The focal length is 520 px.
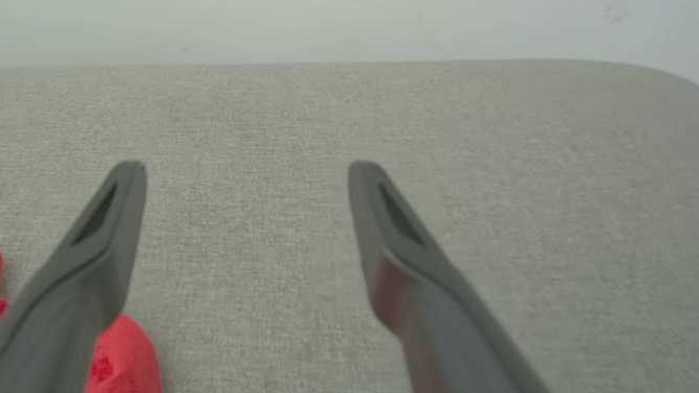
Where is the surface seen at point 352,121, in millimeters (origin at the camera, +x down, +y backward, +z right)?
(-52, -356, 1)

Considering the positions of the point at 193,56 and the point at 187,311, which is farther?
the point at 193,56

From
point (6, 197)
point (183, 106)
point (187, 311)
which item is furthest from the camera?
point (183, 106)

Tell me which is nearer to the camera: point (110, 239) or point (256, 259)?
point (110, 239)

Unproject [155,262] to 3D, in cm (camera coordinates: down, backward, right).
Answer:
(3.3, -24.4, -9.5)

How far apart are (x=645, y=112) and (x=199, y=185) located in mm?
320

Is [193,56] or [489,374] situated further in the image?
[193,56]

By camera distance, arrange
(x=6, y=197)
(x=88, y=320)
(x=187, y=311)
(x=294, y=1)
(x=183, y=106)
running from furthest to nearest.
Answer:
(x=294, y=1), (x=183, y=106), (x=6, y=197), (x=187, y=311), (x=88, y=320)

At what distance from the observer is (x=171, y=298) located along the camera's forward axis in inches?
9.04

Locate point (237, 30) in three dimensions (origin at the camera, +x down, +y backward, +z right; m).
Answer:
(-0.193, -0.567, -0.128)

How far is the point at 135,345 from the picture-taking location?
0.19 metres

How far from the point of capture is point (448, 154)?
334 mm

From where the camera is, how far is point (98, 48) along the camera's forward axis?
557mm

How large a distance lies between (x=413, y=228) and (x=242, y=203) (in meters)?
0.20

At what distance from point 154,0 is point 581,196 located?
1.511 ft

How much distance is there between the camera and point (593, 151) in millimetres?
352

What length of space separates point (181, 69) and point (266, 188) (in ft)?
0.63

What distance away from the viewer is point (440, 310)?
0.08 metres

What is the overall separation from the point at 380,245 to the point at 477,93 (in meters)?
0.34

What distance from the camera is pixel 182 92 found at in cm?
37.6

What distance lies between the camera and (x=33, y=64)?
55.8 cm

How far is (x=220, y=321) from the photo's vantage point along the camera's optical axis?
0.737 feet

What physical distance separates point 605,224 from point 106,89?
348 millimetres
